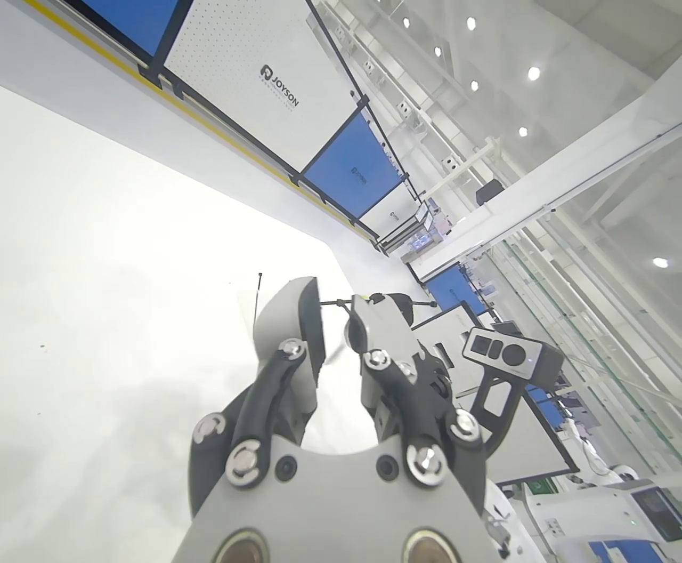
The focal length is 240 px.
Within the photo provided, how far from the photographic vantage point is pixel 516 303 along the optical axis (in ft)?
12.016

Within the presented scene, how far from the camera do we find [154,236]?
0.966 feet

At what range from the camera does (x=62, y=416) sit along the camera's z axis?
167 millimetres

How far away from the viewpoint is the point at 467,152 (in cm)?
372.7

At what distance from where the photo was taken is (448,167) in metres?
3.685

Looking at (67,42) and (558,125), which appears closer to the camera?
(67,42)

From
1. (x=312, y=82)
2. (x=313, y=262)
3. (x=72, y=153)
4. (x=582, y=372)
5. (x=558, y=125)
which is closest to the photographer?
(x=72, y=153)

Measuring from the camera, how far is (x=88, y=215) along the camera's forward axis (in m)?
0.247

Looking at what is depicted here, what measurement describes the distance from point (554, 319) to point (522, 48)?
3.502 metres

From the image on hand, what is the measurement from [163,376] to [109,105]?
1.644 m

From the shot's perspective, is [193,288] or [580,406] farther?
[580,406]

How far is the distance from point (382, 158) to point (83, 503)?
2.726 metres

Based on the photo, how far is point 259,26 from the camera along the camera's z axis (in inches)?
54.59

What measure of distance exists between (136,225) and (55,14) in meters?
1.943

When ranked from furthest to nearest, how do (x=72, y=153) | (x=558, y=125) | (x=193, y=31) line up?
(x=558, y=125), (x=193, y=31), (x=72, y=153)

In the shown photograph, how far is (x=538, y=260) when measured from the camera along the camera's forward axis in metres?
3.574

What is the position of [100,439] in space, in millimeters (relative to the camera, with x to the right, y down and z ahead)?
(-173, 116, 176)

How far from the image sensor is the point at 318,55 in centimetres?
157.1

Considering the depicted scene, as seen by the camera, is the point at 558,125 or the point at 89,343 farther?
the point at 558,125

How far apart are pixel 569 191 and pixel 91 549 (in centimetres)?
308.6

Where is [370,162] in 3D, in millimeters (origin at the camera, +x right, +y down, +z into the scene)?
(383, -1227, 2407)

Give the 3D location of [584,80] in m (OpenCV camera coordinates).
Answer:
(2.505, -2.018, 2.351)

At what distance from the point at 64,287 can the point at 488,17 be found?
461.9 centimetres
